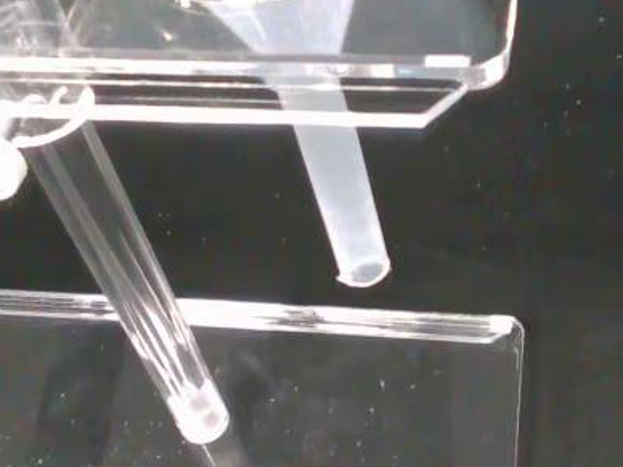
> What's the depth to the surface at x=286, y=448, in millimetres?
About 302 millimetres from the camera.
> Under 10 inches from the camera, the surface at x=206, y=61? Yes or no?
Yes
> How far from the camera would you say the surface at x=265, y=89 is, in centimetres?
It's roughly 14.0 centimetres from the lens.
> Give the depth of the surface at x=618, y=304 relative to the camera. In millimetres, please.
Looks like 318 millimetres.
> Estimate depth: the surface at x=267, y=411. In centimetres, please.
The surface at x=267, y=411 sits about 31.1 centimetres away.
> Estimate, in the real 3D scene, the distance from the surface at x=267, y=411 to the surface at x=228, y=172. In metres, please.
Approximately 0.112 metres.
